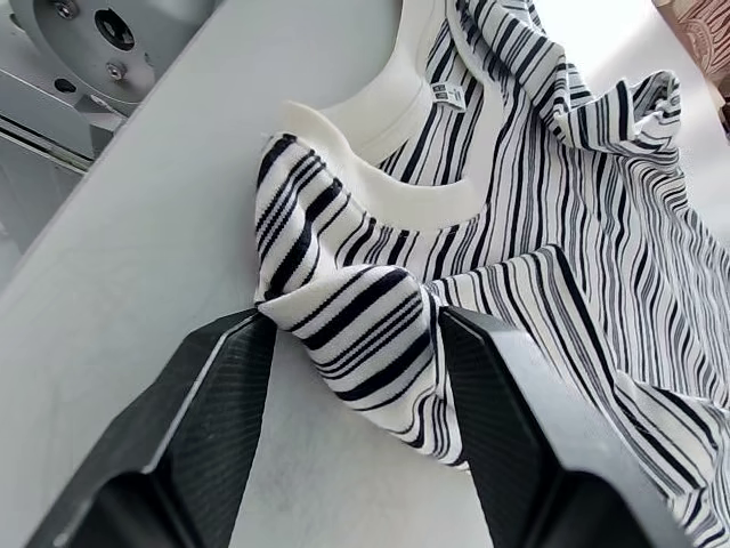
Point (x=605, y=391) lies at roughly 15.2 cm from the camera.
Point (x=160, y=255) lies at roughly 9.6 cm from the camera.
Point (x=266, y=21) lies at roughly 13.7 cm from the camera.
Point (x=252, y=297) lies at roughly 9.6 cm from the camera.
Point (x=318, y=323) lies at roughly 9.1 cm from the camera.
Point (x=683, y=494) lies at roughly 14.8 cm from the camera.
